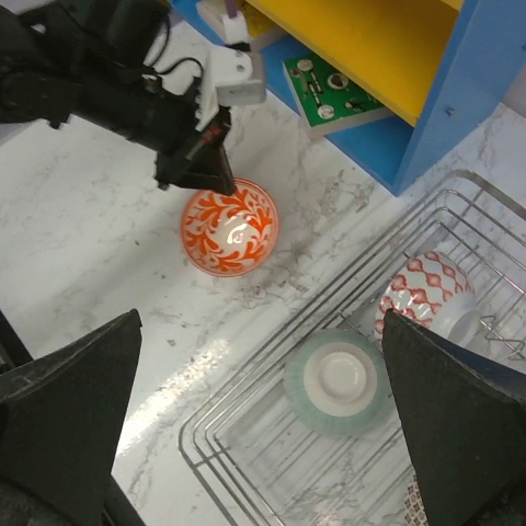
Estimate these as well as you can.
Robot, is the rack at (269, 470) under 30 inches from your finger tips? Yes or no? yes
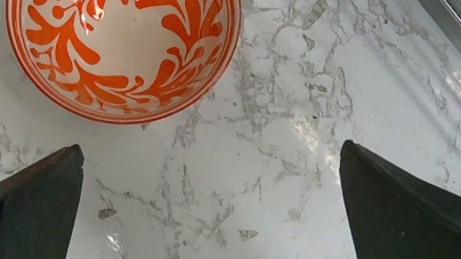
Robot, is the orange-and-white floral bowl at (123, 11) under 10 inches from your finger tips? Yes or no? yes
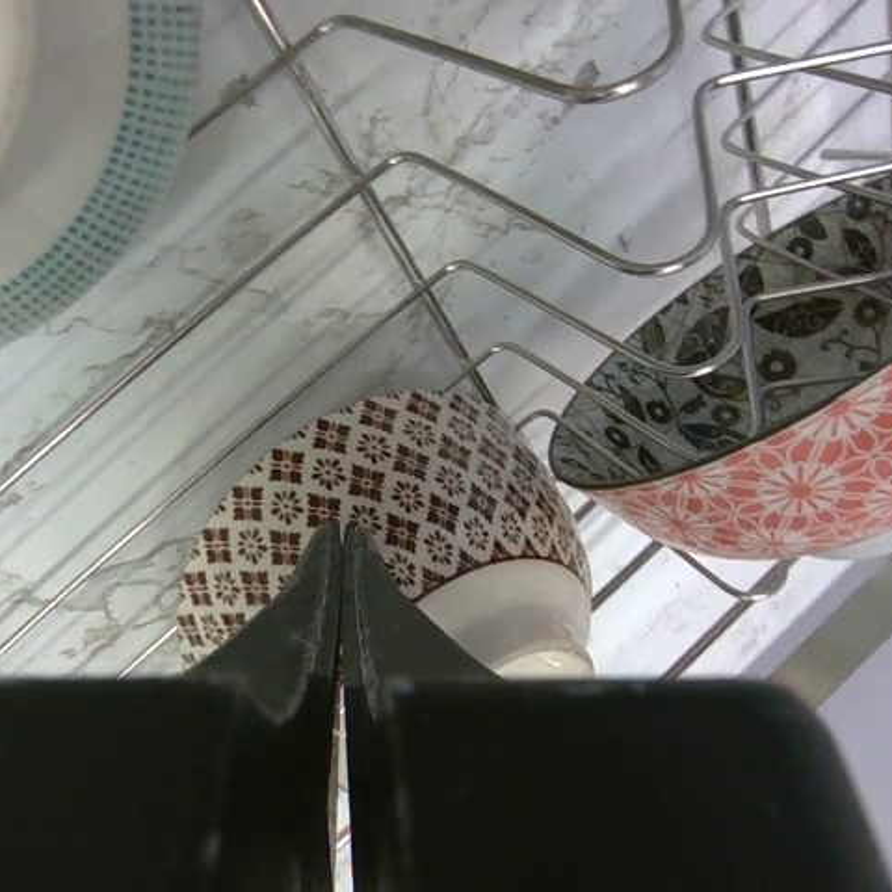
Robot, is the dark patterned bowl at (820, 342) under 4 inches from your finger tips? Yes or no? no
